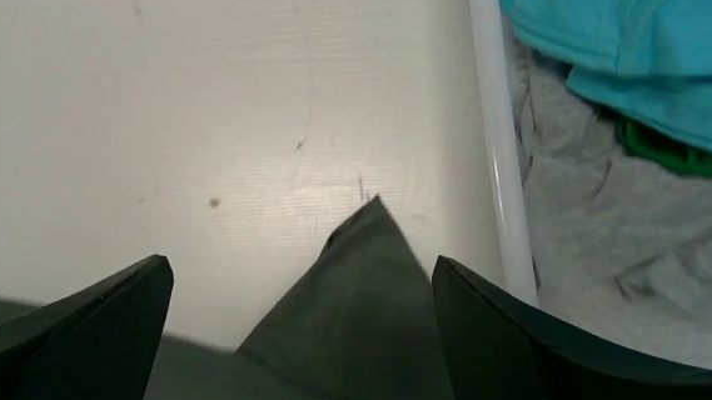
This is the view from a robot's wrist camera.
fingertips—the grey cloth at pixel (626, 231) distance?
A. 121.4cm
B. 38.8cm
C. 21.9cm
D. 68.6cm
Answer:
C
